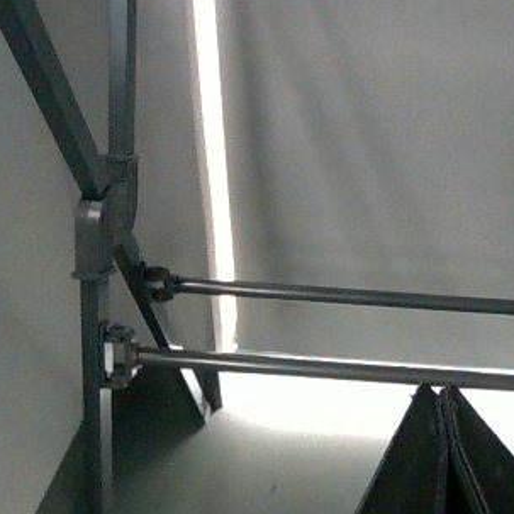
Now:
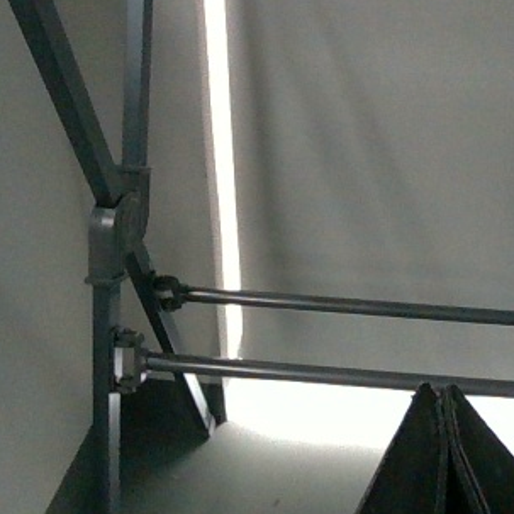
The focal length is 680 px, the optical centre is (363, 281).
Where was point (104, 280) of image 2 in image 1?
[91, 275]
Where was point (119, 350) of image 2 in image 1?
[109, 345]
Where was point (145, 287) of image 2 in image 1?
[135, 278]
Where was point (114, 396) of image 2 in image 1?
[105, 391]
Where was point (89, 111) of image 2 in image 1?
[72, 101]
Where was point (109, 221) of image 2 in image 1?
[95, 213]
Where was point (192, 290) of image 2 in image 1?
[184, 281]
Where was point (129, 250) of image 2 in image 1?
[117, 242]
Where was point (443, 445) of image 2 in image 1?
on the gripper
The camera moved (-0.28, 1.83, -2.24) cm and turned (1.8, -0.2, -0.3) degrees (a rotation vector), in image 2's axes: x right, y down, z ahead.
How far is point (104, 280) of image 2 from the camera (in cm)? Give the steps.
In image 1: (91, 275)
Lens distortion: small
With the camera's turn undone = (91, 275) rotated by (-1.8, 0.2, 0.3) degrees = (94, 295)
Shift in y = 295 - 280 = 15 px
Pixels from centre = 295 - 281 = 14 px
Depth = (focal length * move down - pixels from centre * move ahead) / shift = (680 * 1.83 - 14 * (-2.24)) / 15 = (1244.4 - (-31.36)) / 15 = 1275.76 / 15 = 85.1 cm
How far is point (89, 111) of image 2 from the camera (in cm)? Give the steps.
In image 1: (72, 101)
Lens distortion: small
With the camera's turn undone = (72, 101) rotated by (-1.8, 0.2, 0.3) degrees = (78, 122)
Shift in x = 78 - 89 = -11 px
Pixels from centre = 78 - 363 = -285 px
Depth = (focal length * move right - pixels from centre * move ahead) / shift = (680 * (-0.28) - (-285) * (-2.24)) / (-11) = (-190.4 - 638.4) / (-11) = -828.8 / (-11) = 75.3 cm
